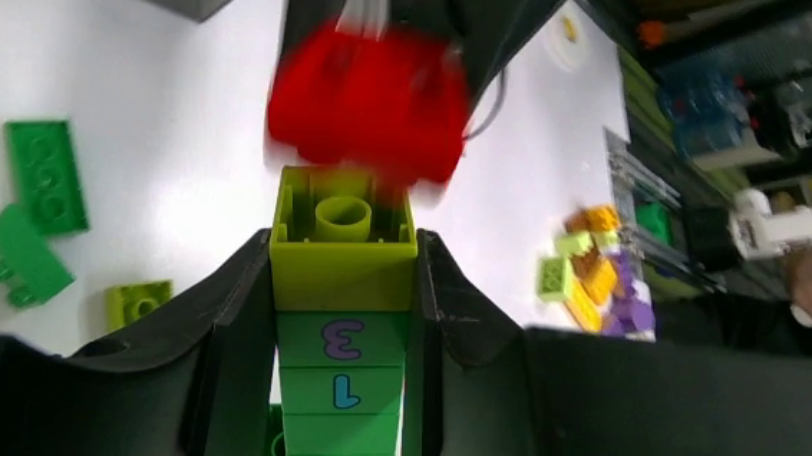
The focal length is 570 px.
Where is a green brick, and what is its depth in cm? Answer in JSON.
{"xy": [42, 155], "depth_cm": 30.0}
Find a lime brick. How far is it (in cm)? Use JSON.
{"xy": [342, 241], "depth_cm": 13.1}
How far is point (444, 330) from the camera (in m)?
0.08
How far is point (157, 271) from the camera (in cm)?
33.7
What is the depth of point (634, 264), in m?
0.84
